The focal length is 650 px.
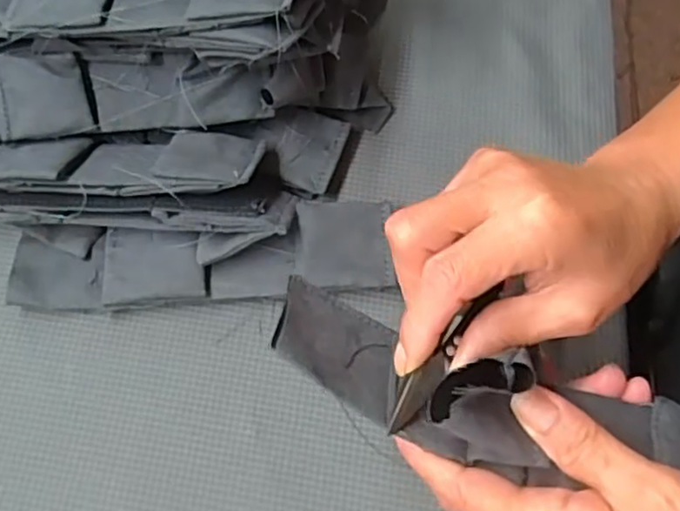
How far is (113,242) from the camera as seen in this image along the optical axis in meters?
0.345

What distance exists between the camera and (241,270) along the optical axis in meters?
0.342

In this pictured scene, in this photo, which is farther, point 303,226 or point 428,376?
point 303,226

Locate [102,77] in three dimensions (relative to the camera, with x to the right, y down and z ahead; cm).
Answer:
(-13.1, -9.9, 34.5)

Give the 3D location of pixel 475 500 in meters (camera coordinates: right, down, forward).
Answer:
(0.045, 0.081, 0.236)

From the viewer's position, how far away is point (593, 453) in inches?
9.11

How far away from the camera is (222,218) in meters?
0.319

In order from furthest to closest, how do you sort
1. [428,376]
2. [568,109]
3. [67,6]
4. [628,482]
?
[568,109], [67,6], [428,376], [628,482]

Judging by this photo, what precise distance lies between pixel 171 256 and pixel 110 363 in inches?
2.50

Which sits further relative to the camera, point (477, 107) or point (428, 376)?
point (477, 107)

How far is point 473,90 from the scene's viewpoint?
0.393 metres

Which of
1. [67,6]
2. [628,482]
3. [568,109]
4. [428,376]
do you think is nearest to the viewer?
[628,482]

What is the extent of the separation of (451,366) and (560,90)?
0.708 ft

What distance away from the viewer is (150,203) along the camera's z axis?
32.6 cm

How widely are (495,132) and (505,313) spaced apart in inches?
6.67

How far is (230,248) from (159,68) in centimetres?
10.8

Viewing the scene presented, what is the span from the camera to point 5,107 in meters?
0.345

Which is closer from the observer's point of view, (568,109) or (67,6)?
(67,6)

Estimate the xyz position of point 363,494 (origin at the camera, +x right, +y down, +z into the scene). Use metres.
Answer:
(0.010, 0.108, 0.320)

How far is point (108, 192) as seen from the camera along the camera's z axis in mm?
329

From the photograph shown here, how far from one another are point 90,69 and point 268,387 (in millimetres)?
194

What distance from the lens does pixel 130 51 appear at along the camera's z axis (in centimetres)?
33.3

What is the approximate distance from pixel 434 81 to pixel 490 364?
8.85 inches
